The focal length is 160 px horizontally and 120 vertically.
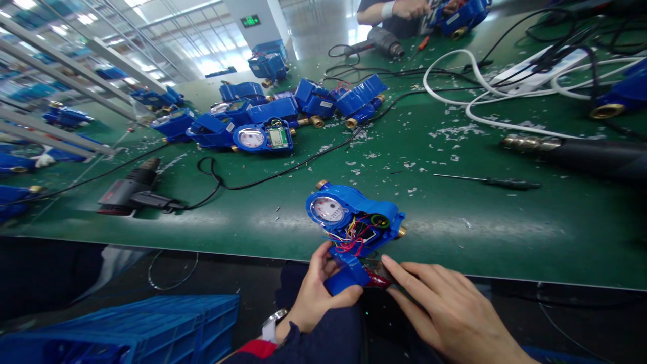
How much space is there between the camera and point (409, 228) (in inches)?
11.40

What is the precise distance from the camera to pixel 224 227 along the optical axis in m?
0.370

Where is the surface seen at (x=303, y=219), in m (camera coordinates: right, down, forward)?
(-0.038, 0.102, 0.343)

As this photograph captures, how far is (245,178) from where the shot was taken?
0.442 metres

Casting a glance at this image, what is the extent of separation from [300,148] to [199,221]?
1.204ft

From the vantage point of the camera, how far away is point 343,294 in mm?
193

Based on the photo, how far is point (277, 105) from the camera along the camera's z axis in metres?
0.436

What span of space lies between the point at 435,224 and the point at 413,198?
0.070m

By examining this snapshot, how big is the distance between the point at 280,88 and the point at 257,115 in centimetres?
45.4

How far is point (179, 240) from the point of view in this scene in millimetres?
374

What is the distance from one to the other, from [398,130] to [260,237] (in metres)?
0.491

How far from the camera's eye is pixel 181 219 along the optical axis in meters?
0.414

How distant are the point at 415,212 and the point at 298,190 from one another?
0.255 m

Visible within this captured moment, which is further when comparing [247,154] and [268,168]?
[247,154]

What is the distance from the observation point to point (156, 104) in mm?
766

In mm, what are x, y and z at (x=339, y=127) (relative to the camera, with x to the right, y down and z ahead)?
(56, -227, 477)

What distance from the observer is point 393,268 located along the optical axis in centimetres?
19.0

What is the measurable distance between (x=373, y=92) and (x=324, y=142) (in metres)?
0.204

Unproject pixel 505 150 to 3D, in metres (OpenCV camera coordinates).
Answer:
(0.390, -0.095, 0.333)
